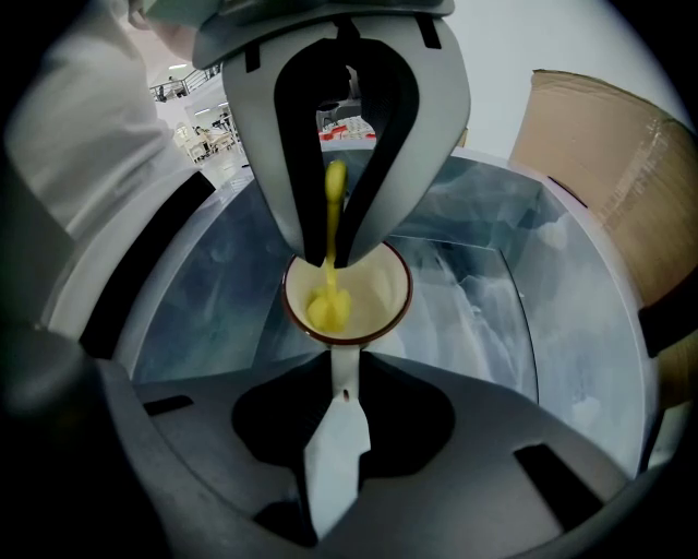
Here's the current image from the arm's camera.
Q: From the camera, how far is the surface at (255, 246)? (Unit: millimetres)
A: The camera is separated from the surface at (255, 246) by 151 millimetres.
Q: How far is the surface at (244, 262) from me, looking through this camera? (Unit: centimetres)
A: Seen from the camera, the surface at (244, 262) lies at a depth of 13.9 centimetres.
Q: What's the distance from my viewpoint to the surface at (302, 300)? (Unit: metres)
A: The surface at (302, 300) lies at roughly 0.111 metres from the camera.
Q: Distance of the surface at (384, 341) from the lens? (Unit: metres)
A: Seen from the camera, the surface at (384, 341) lies at a depth of 0.165 metres.
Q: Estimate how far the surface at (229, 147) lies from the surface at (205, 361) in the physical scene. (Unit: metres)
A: The segment joining the surface at (205, 361) and the surface at (229, 147) has a length of 3.837 metres.
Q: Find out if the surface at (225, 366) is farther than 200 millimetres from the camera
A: nope
